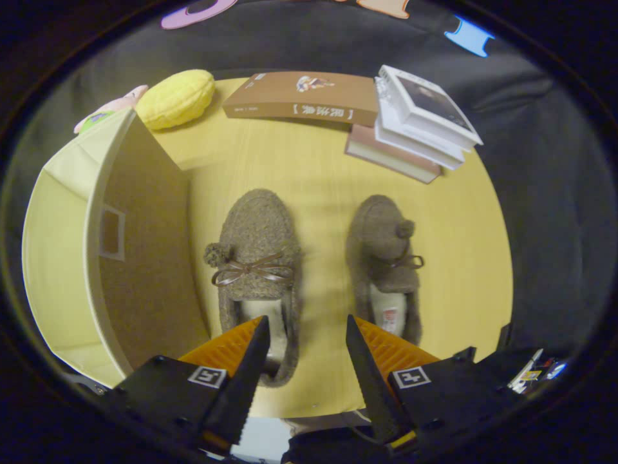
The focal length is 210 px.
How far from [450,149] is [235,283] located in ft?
1.273

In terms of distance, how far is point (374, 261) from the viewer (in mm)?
204

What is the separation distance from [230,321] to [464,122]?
512 mm

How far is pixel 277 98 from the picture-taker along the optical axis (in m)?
0.285

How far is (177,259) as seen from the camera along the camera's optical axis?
20.4cm

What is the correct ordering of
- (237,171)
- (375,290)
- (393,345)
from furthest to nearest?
(237,171) → (375,290) → (393,345)

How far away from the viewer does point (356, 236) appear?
23.6cm

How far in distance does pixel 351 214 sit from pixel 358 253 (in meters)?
0.090

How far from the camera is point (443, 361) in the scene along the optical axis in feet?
0.198

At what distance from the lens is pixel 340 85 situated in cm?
30.4

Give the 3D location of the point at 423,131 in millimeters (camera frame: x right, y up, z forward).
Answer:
(189, 196, 276)

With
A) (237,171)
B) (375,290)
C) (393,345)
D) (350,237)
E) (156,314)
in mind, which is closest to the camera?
(393,345)

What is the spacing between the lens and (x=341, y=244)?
0.278m

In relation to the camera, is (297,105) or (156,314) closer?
(156,314)

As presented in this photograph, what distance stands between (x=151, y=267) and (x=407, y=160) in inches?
14.79

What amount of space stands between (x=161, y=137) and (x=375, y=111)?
38.2 cm

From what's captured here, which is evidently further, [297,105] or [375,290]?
[297,105]

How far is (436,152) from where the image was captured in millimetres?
283

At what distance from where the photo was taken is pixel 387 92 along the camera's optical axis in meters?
0.308

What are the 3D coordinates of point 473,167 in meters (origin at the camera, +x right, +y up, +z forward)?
(0.418, 0.195, 0.395)

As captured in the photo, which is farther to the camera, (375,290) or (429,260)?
(429,260)

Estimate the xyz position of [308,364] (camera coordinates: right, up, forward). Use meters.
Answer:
(-0.002, -0.194, 0.221)

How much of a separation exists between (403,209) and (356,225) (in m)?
0.119
